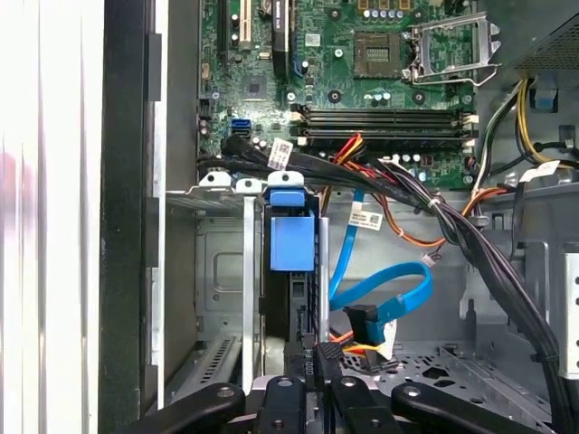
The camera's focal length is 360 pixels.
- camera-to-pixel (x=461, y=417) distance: 9.7 cm.
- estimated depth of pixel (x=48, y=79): 33.5 cm.
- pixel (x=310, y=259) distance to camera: 17.5 cm.
